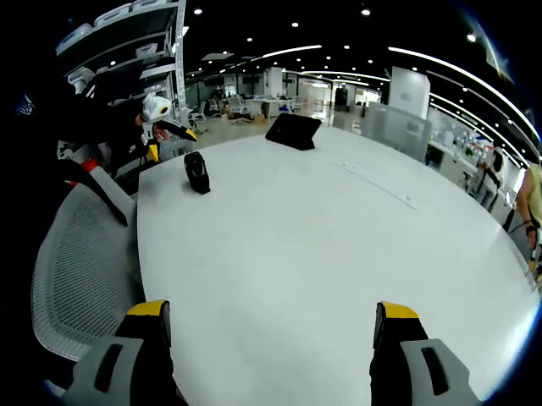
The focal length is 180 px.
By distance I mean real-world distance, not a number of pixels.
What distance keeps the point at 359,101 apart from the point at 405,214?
5.89 meters

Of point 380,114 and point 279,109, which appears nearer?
point 380,114

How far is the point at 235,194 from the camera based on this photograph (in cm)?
39.7

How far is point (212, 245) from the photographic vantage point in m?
0.28

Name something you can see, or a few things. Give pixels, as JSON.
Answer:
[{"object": "mesh chair", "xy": [77, 255]}]

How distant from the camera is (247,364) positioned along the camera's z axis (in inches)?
5.76

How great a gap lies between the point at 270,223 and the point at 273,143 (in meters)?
0.46

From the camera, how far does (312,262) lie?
260mm

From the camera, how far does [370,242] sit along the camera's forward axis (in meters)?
0.29

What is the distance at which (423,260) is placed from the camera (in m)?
0.24

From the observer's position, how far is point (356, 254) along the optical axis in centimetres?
26.8

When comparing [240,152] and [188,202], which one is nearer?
[188,202]

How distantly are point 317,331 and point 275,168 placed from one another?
0.42m

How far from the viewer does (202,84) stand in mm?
4285

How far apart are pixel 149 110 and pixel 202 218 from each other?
336 millimetres

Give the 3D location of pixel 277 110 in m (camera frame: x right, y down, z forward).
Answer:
(0.116, -2.798, 4.204)

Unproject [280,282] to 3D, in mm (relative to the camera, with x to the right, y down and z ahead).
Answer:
(11, 92, 235)

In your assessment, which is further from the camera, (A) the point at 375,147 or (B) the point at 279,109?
(B) the point at 279,109
